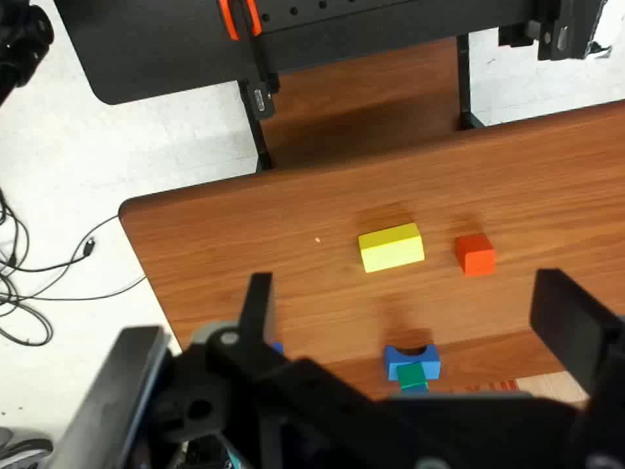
would the red cube at (476, 255) be more than 0.06 m across
Answer in JSON.
=> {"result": false}
Quick question, how long is the yellow block at (392, 248) in m? Answer in JSON.
=> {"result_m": 0.063}
How wide does the hand have to open to take the yellow block at (392, 248) in m? Answer in JSON.
=> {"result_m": 0.040}
Based on this photo, what's the distance between the red cube at (476, 255) and the table at (611, 195) in m? Answer in JSON.
=> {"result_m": 0.150}
